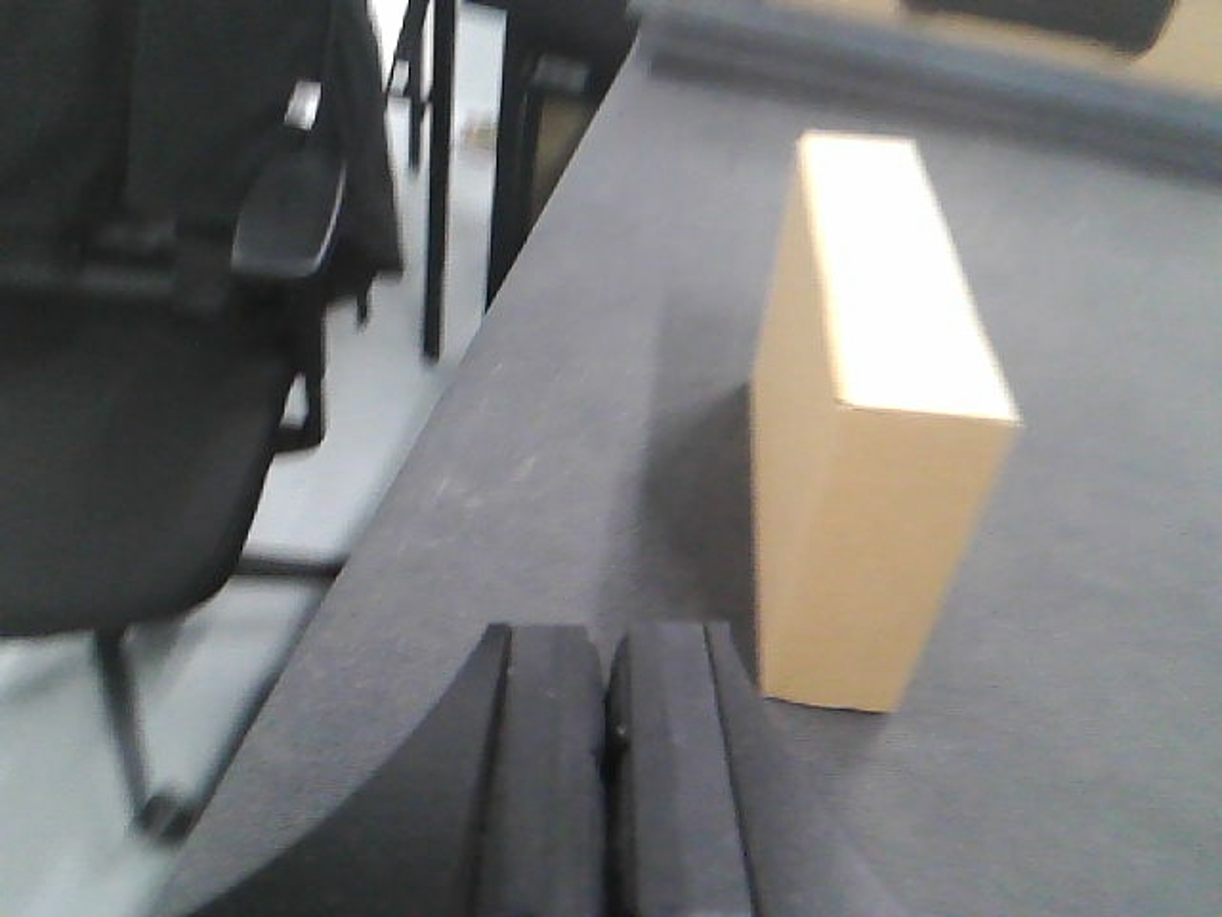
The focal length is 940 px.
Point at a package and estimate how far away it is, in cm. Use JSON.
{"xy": [867, 411], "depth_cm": 30.9}
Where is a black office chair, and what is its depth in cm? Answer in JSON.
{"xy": [153, 346], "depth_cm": 107.1}
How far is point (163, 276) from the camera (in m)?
1.114
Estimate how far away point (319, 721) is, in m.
0.354
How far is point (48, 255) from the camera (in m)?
1.026
